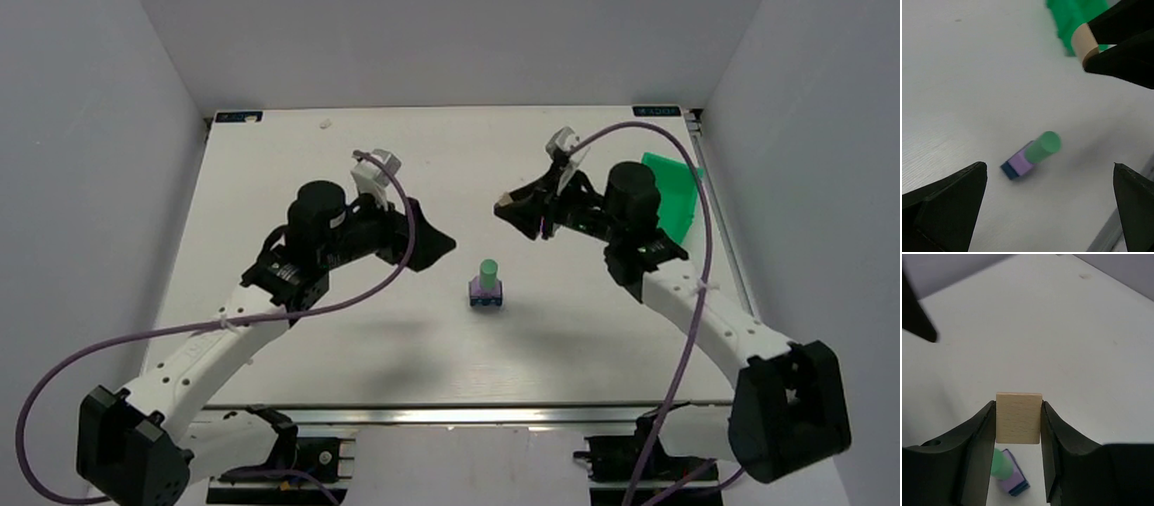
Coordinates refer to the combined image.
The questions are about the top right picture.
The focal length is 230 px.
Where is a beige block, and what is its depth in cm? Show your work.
Position in the image: (1084, 44)
Endpoints: (1073, 50), (1095, 39)
Apparent size = sqrt((1095 - 1073)^2 + (50 - 39)^2) = 25 px
True size: about 2.2 cm
Distance = focal length * true size / apparent size = 230 * 2.2 / 25 = 20.2 cm
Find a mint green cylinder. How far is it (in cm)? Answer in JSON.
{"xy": [1044, 146], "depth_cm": 28.5}
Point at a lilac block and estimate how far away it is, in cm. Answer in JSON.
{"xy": [1020, 164], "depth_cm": 33.5}
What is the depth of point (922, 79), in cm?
36.6
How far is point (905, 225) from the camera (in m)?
0.071
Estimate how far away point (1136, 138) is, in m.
0.558
